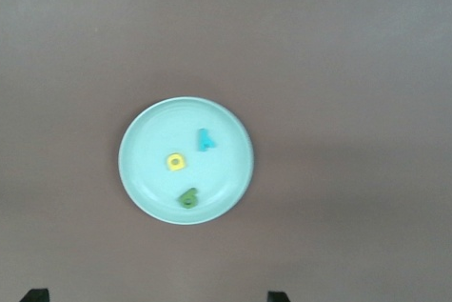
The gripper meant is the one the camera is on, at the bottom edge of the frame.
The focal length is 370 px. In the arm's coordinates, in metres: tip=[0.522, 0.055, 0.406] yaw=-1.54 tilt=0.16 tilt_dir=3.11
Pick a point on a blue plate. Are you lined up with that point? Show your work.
Blue plate: pixel (186, 151)
Going straight down, the gripper lands at: (178, 131)
Error right in the image: about 0.013 m
Error up in the image: about -0.032 m
Image right, in the arm's axes = (cos(yaw), sin(yaw)) = (cos(-1.54), sin(-1.54)) = (0.031, -1.000)
Image up, in the arm's axes = (-sin(yaw), cos(yaw)) = (1.000, 0.031)
Move = error right * image right + error up * image up = 0.013 * (0.031, -1.000) + (-0.032) * (1.000, 0.031) = (-0.032, -0.014) m
New position = tip + move = (0.522, 0.055) + (-0.032, -0.014) = (0.490, 0.041) m
Length of the move = sqrt((-0.032)^2 + (-0.014)^2) = 0.035 m
Lined up (within 0.02 m)? 0.035 >= 0.02, so no
